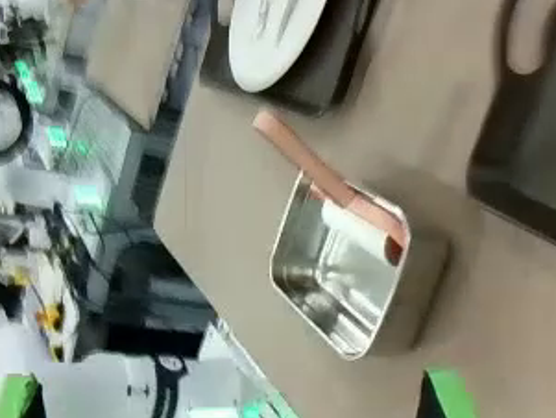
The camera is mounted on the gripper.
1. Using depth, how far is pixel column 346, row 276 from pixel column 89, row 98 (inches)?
91.2
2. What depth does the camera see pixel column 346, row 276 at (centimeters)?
64.0
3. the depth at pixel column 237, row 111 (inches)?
36.3
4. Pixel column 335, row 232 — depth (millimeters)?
662
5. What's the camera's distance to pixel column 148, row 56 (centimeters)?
207.5
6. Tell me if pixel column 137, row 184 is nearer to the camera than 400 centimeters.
Yes
